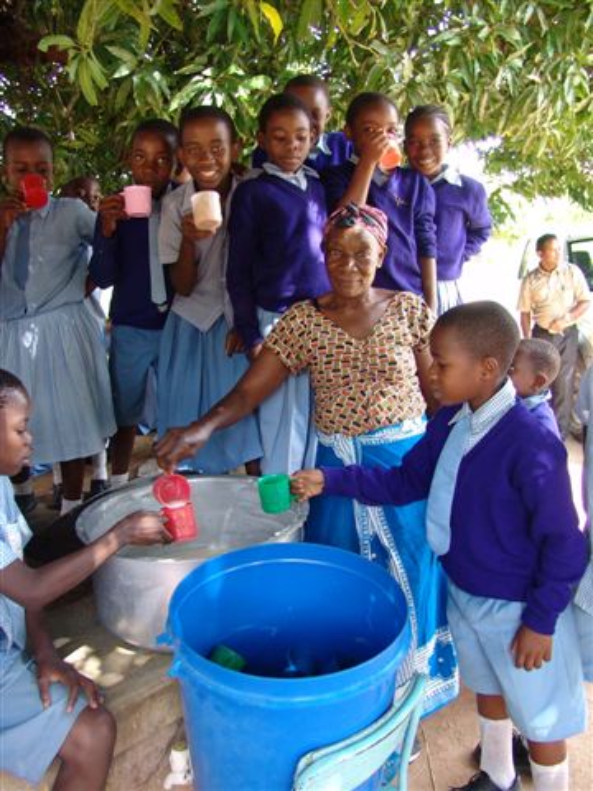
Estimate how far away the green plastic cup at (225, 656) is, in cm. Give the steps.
Opposite edges: (211, 651), (246, 665)
Real size ≈ 8.4 cm
Apparent size = √((246 − 211)² + (665 − 651)²) = 38 px
Focal length ≈ 670 px
Distance = focal length × real size / apparent size = 670 × 8.4 / 38 = 148.1 cm
